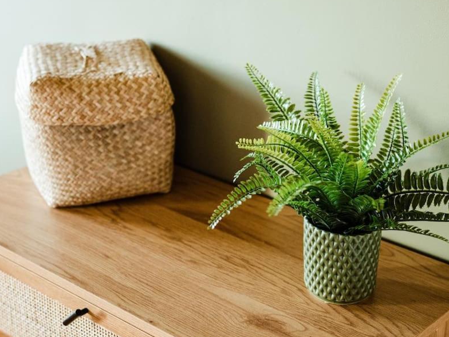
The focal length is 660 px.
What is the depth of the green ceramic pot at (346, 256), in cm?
102.9
